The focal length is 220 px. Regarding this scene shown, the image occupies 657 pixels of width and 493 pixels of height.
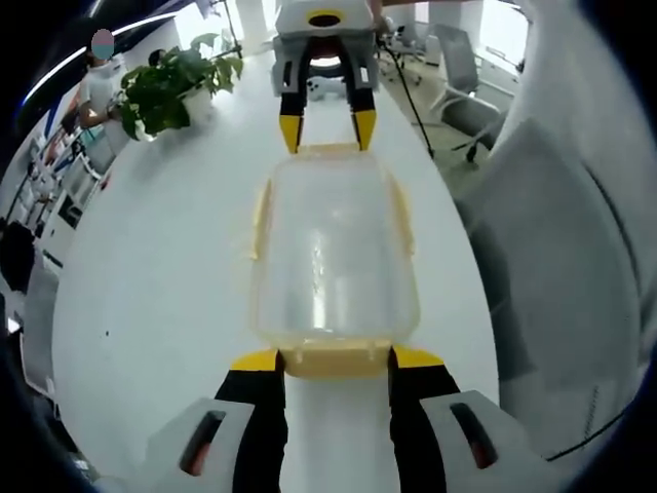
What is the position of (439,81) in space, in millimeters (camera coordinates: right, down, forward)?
(1649, -2562, 2347)

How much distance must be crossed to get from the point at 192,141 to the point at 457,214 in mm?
602

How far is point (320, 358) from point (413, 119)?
2.17 metres

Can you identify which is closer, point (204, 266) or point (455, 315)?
point (455, 315)

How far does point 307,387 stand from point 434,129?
2.07 metres

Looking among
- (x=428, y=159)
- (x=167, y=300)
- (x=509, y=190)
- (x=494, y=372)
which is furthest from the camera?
(x=428, y=159)

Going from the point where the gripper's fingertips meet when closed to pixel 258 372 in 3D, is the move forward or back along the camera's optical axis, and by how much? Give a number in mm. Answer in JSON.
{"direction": "back", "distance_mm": 44}

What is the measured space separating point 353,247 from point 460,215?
0.19m

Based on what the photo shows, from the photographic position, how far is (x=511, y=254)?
20.7 centimetres

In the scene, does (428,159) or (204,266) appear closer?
(204,266)

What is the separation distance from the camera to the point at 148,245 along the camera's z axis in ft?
0.90

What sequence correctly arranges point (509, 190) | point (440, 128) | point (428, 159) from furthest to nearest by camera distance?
point (440, 128) > point (428, 159) > point (509, 190)

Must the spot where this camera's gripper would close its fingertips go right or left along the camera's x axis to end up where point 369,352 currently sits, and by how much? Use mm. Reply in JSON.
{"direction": "right", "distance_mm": 22}

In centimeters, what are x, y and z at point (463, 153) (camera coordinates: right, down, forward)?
(101.9, -73.1, 137.5)

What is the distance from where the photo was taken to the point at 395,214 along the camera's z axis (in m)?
0.22

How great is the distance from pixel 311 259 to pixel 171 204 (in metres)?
0.31

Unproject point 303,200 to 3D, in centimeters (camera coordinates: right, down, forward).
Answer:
(-3.2, -4.9, 22.7)

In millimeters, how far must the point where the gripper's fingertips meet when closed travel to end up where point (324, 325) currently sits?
52

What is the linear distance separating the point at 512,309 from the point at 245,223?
0.37 metres

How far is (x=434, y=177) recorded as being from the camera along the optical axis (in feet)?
0.97

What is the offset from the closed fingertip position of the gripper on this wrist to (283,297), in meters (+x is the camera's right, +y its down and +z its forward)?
(-0.042, -0.006, 0.061)

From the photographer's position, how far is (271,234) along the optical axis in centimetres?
21.0

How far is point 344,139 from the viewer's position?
35.2 centimetres

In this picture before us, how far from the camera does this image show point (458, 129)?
35.38 inches

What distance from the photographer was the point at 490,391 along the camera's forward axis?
15.1 cm

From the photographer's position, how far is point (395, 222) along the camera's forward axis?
21.6 centimetres

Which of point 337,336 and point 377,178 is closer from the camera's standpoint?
point 337,336
